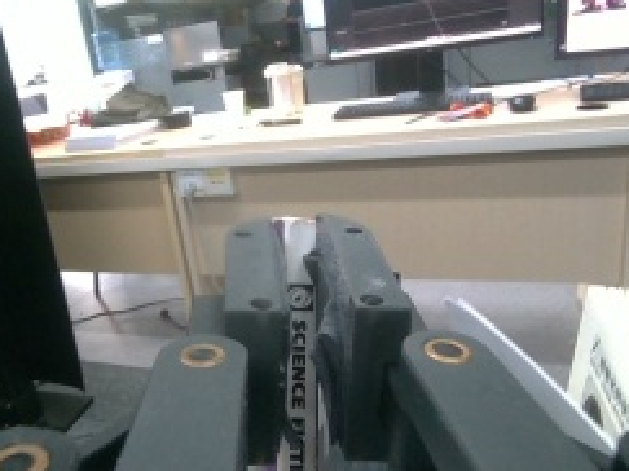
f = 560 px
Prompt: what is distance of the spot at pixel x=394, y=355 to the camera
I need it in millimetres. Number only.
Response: 80

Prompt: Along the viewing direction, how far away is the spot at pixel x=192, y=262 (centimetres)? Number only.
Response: 168.7

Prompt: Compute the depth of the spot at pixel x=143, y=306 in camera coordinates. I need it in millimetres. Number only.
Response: 2268

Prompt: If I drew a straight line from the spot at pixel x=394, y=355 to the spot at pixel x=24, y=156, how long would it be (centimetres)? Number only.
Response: 138.5

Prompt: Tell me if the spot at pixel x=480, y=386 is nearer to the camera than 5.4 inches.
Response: yes

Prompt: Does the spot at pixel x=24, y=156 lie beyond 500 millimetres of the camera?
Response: yes

